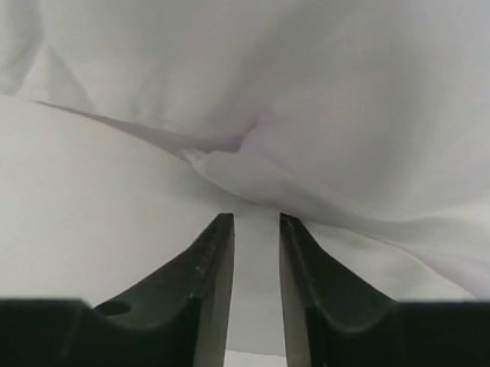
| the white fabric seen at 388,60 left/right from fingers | Right: 1.2 in |
